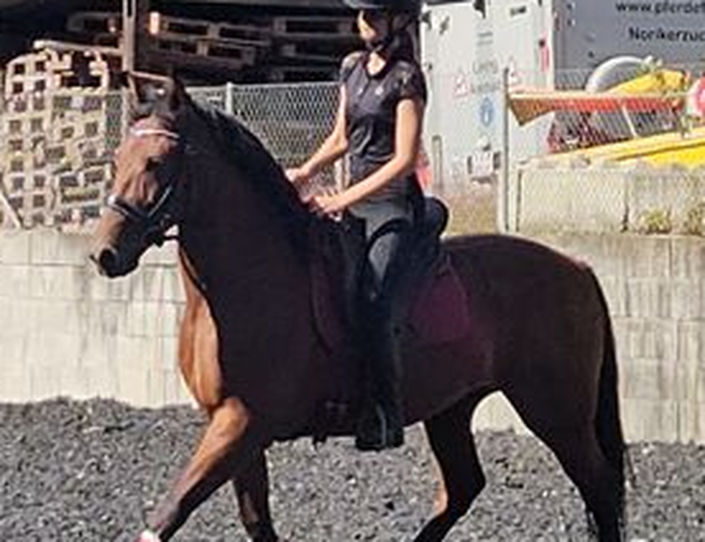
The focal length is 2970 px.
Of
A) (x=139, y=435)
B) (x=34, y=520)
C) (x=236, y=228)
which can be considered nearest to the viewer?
(x=236, y=228)

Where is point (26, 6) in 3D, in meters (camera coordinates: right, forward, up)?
(-3.35, 30.47, 2.72)

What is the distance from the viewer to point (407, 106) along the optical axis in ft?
35.1

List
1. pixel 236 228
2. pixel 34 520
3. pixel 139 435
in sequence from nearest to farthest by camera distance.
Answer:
pixel 236 228 → pixel 34 520 → pixel 139 435

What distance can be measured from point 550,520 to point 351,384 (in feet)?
14.5

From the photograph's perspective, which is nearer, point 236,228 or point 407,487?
point 236,228

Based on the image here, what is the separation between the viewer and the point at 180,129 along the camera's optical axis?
410 inches

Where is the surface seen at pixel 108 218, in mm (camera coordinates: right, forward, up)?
(-833, 10130, 179)

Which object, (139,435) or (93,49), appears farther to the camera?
(93,49)

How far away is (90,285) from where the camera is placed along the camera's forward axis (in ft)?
81.7

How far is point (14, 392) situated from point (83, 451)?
7198mm

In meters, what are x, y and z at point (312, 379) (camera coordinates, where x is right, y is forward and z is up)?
(-0.14, 10.63, -0.39)

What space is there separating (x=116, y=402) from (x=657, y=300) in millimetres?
6355

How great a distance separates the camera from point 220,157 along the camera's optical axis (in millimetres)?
10533

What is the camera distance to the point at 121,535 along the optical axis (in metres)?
14.8

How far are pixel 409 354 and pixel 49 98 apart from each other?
17.0m

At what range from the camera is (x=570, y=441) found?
11554 millimetres

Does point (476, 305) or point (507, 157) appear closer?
point (476, 305)

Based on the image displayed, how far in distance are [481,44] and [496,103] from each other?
285cm

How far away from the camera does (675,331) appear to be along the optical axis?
18.6 meters

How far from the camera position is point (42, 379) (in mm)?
25844

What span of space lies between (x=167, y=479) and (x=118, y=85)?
1105 cm

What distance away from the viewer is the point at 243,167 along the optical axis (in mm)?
10581
